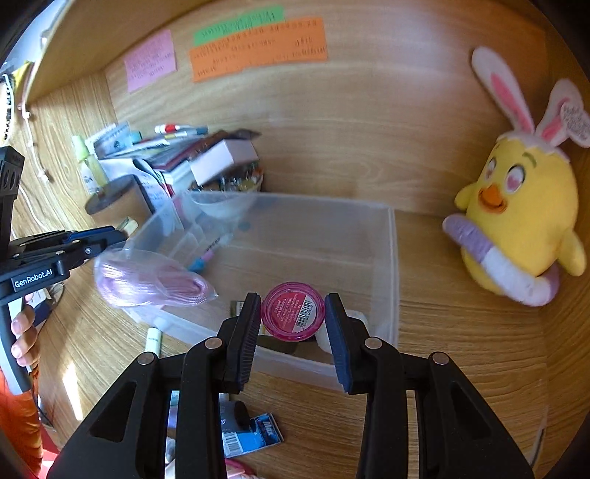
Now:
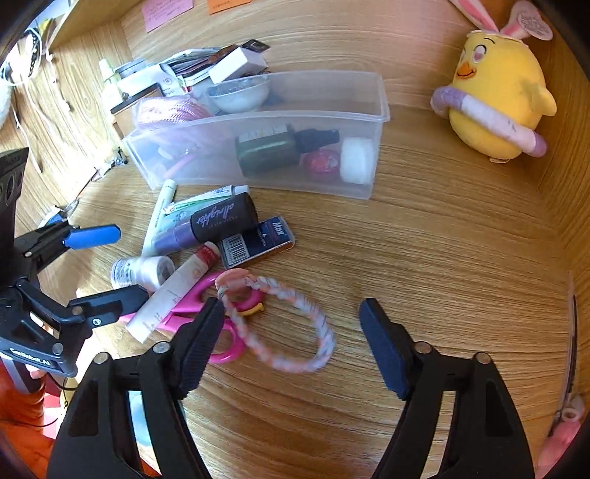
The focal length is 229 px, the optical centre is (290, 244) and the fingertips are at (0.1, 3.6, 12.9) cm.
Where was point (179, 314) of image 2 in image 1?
out of view
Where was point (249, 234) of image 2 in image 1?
[242, 427]
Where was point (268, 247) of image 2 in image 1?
[259, 446]
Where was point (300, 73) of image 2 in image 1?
[295, 197]
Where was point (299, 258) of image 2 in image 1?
[287, 452]
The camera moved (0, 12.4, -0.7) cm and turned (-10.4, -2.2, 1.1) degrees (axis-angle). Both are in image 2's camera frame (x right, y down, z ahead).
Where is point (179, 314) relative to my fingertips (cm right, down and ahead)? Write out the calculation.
Match in image 1: out of view, so can't triangulate
Depth ≈ 12.8 cm
Right of the camera ≈ -7.1 cm
Down from the camera ≈ 4.5 cm
From the fingertips = (right, down, depth) - fingertips = (-7.1, 4.5, 12.8) - (0.1, 3.6, 12.9) = (-7.2, 0.9, -0.1) cm
Would closing now pinch that exact spot? no
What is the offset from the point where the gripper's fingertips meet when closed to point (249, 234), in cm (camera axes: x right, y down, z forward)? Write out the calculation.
Match in image 1: (242, 427)
Lens distortion: too large to triangulate
Depth ≈ 15.9 cm
Right of the camera = (x - centre x) × depth / focal length = (249 - 290) × 15.9 / 229 = -2.8 cm
Down from the camera = (y - centre y) × depth / focal length = (234 - 244) × 15.9 / 229 = -0.7 cm
From the fingertips = (right, down, depth) - fingertips = (-2.8, -0.7, 15.9) - (0.1, 3.6, 12.9) = (-2.9, -4.3, 3.0) cm
Would closing now pinch that exact spot? no
